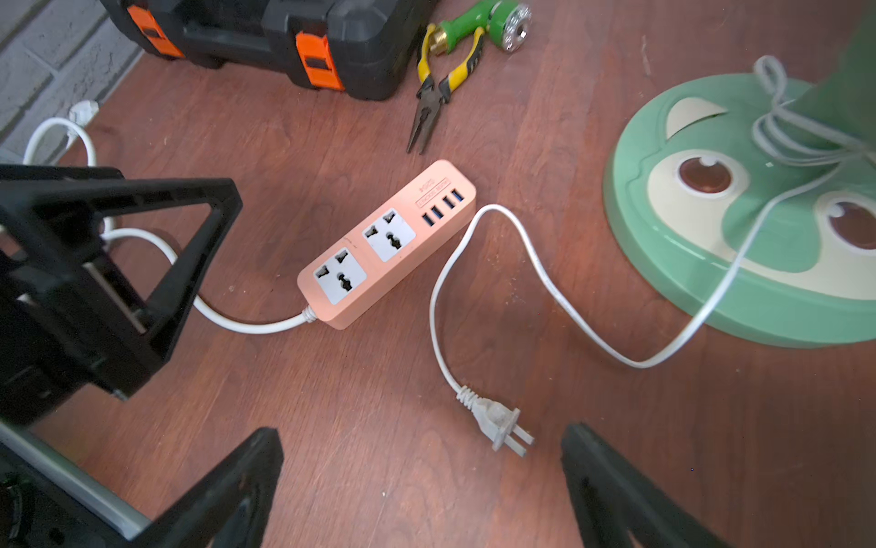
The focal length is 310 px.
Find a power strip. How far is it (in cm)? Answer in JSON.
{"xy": [412, 225], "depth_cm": 25.5}
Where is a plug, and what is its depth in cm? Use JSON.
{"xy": [497, 419], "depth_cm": 21.0}
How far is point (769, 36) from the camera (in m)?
0.319
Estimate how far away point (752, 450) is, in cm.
20.4
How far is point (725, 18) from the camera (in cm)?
33.6
